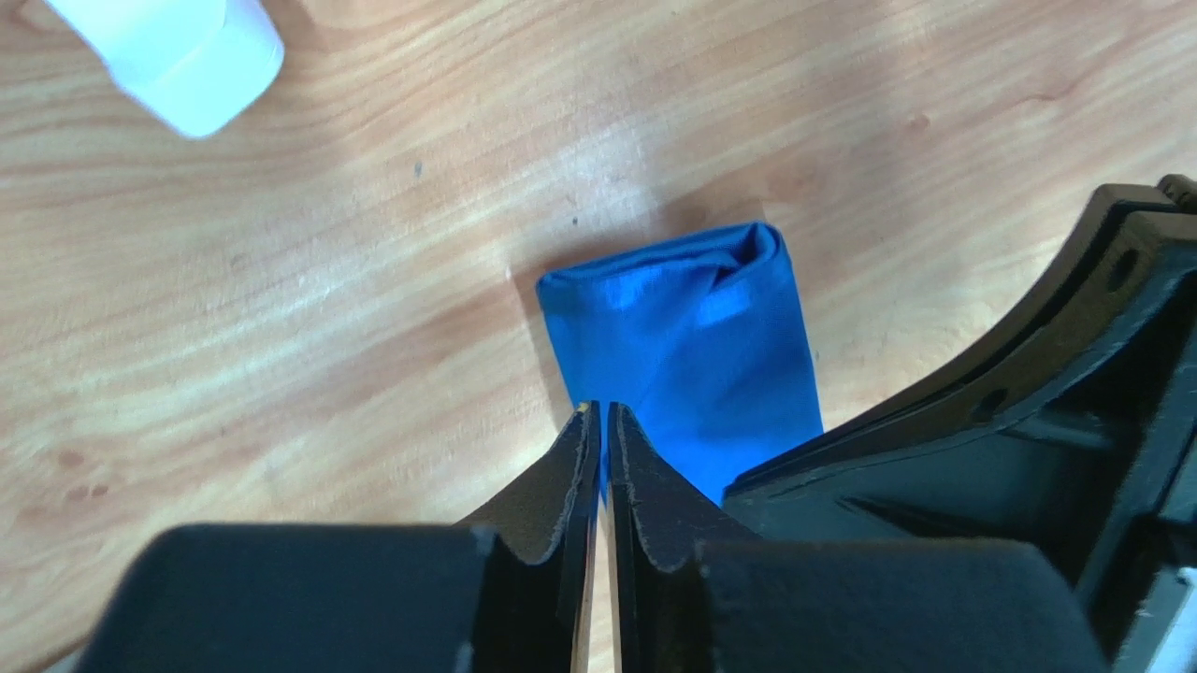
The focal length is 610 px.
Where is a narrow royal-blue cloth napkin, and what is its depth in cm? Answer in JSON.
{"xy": [670, 314], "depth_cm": 17.5}
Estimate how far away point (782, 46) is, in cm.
18.5
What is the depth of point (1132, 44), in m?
0.220
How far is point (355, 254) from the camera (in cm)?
16.9
